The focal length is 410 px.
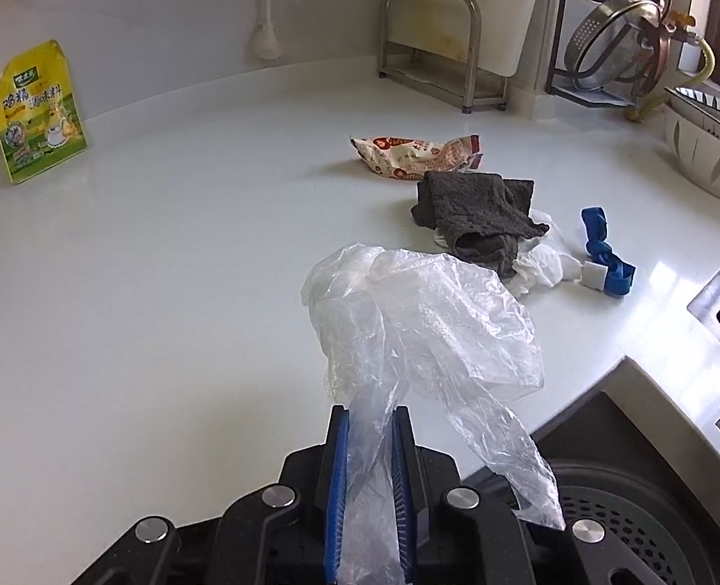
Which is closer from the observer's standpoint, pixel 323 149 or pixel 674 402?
pixel 674 402

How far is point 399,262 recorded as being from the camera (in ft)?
0.438

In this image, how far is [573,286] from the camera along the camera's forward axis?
10.00 inches

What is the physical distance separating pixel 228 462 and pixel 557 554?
0.475 feet

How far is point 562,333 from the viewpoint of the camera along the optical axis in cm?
22.2

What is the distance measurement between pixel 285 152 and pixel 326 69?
291mm

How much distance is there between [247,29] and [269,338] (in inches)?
20.02

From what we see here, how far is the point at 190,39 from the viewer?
46.4cm

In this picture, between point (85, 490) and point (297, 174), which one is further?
point (297, 174)

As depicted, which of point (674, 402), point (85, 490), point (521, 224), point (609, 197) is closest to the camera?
point (85, 490)

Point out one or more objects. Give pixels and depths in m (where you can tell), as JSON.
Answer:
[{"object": "red snack wrapper", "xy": [416, 152], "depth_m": 0.346}, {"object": "yellow-green pouch", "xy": [39, 115]}, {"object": "steel stand", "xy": [430, 42], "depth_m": 0.510}, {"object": "perforated bin", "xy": [637, 510], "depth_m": 0.207}, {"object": "grey cloth", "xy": [476, 209], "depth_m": 0.271}, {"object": "clear plastic bag", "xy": [423, 329]}]

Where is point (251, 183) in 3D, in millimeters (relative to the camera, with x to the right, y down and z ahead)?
(-96, -97, 347)

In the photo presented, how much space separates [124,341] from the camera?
0.214 m

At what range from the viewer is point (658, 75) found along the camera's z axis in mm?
387

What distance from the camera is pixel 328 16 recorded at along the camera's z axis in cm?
53.3

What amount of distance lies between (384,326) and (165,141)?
0.452 metres

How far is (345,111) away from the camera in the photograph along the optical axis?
490 mm

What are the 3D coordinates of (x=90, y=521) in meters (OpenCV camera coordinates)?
(-0.125, 0.102, 0.136)
